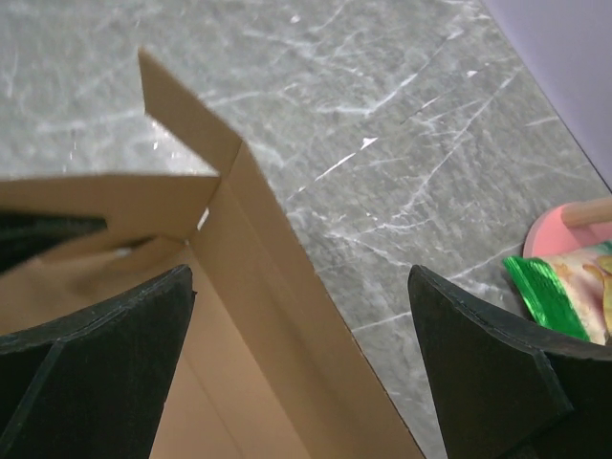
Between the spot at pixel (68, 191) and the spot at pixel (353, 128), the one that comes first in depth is the spot at pixel (68, 191).
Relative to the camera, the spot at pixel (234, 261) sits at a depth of 29.5 cm.
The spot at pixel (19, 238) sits 22.4 cm from the camera.
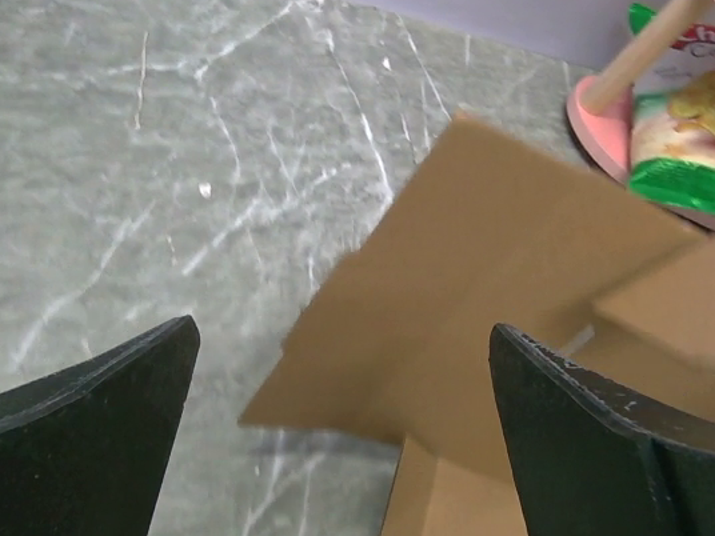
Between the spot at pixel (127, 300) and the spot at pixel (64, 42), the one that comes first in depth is the spot at pixel (127, 300).
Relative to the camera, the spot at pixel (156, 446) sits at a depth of 12.3 cm.
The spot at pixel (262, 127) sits 41.2 cm from the camera.
